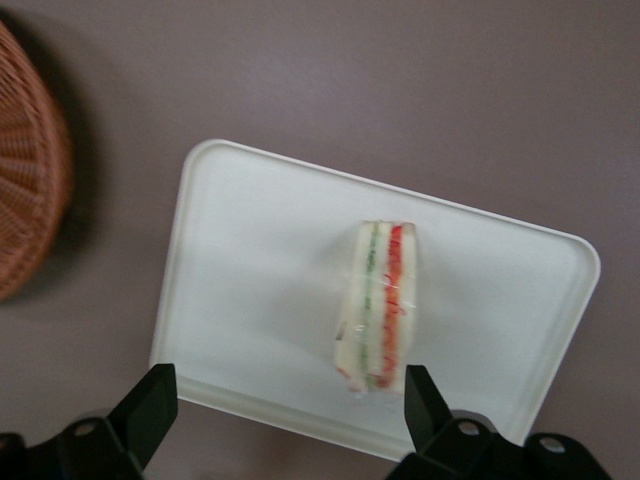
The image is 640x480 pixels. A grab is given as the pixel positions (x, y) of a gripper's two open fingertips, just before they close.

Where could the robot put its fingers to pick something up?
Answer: [[331, 297], [424, 314]]

